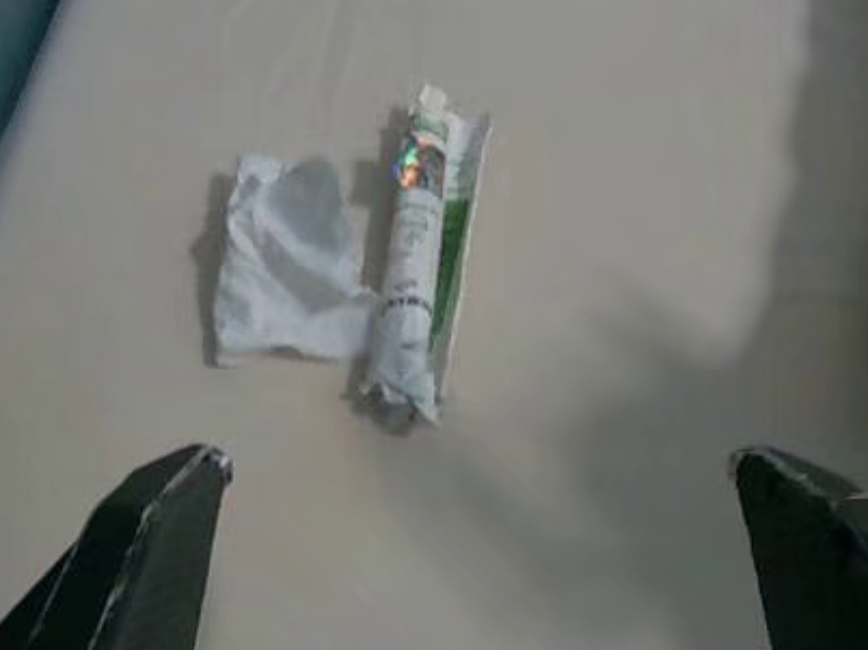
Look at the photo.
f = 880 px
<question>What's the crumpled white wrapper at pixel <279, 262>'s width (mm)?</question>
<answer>51</answer>
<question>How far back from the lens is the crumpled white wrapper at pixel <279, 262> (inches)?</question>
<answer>12.9</answer>
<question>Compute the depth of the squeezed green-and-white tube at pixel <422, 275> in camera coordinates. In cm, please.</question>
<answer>32.8</answer>
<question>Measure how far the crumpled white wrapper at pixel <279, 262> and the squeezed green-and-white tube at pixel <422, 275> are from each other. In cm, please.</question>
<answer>5.3</answer>
